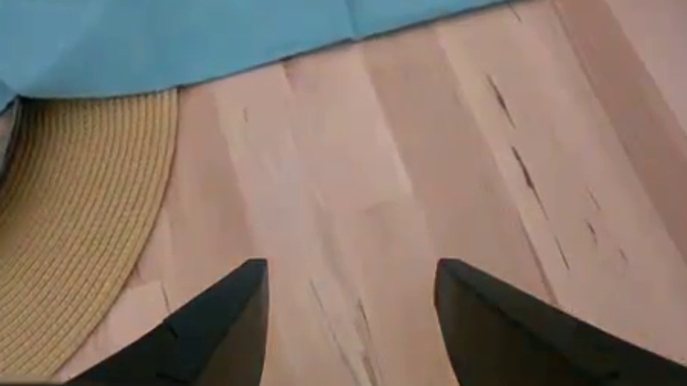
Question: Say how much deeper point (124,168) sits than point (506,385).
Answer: 0.199 metres

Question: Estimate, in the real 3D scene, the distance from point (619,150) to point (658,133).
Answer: 0.021 metres

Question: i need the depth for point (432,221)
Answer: 0.253 metres

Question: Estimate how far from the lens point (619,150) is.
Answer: 0.254 metres

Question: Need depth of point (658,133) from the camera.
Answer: 0.254 metres

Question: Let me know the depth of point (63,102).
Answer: 0.296 metres

